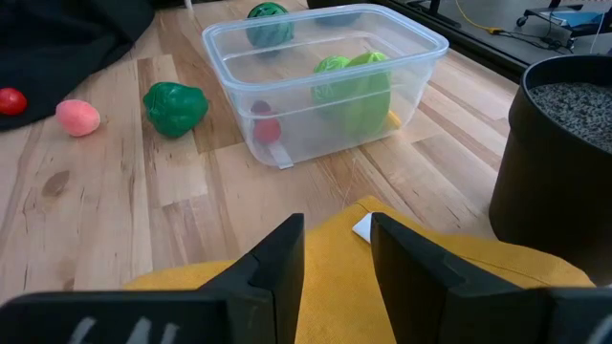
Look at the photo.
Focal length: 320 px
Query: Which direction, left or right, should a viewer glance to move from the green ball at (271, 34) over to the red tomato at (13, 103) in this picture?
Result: left
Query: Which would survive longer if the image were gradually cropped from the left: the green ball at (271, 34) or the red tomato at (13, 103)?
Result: the green ball
